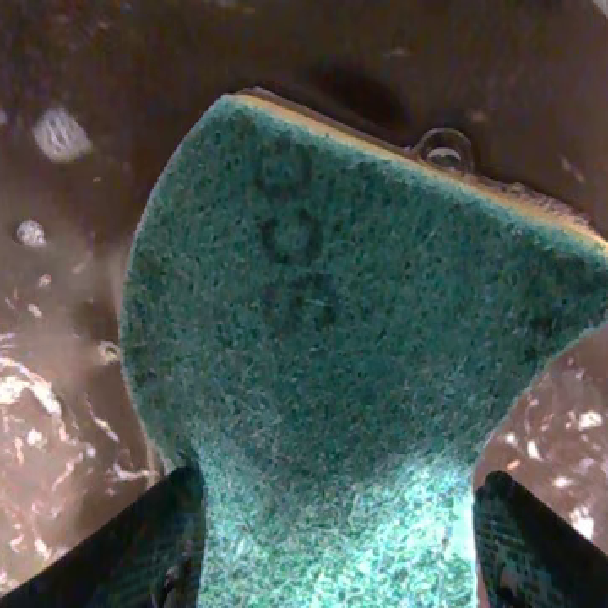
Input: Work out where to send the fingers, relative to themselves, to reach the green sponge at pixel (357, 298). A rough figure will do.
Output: The fingertips need to go 0 cm right, 4 cm up and 0 cm back.
